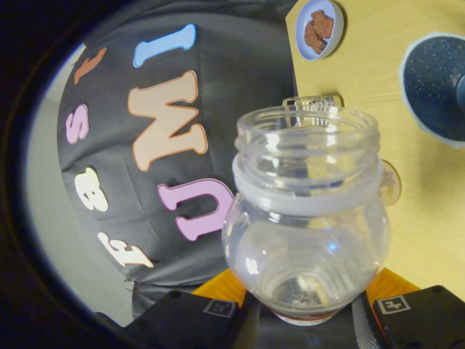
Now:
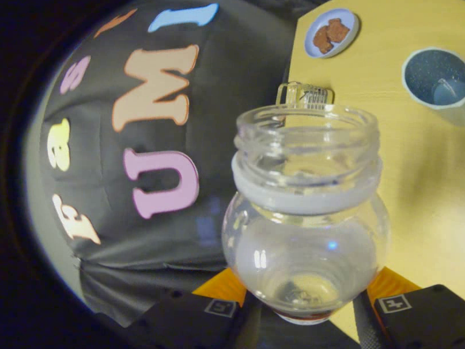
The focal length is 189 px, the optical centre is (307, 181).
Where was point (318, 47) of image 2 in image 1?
[312, 47]
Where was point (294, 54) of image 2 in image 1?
[294, 59]
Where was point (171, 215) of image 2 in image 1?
[215, 234]
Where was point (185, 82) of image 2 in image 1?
[194, 110]
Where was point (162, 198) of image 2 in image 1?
[204, 221]
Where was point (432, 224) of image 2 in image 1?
[461, 246]
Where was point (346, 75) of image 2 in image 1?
[349, 76]
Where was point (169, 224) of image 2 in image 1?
[215, 242]
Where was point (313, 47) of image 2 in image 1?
[307, 47]
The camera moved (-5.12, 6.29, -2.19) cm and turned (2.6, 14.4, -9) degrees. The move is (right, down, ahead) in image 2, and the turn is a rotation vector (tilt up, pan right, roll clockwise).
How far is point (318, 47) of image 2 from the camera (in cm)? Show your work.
Match in image 1: (312, 47)
Lens distortion: too large to triangulate
Estimated depth ≈ 37.1 cm
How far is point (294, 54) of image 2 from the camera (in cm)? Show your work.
Match in image 1: (294, 59)
Lens distortion: too large to triangulate
Estimated depth ≈ 50.1 cm
